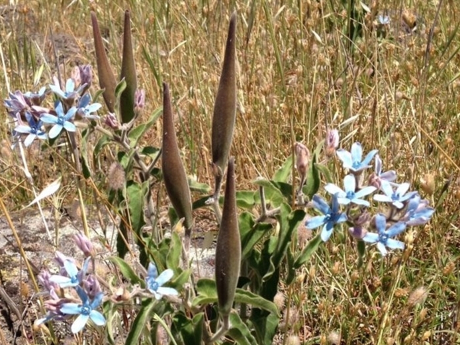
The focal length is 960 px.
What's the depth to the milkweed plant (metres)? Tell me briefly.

I'd say 0.474 m.

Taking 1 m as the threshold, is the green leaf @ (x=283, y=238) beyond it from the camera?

No.

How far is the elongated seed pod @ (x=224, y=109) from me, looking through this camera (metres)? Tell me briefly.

About 0.483 m from the camera.

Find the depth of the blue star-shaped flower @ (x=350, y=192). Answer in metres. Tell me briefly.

0.476 m, roughly.

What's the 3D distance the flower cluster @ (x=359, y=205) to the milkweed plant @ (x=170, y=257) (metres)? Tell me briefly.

Around 0.100 m.

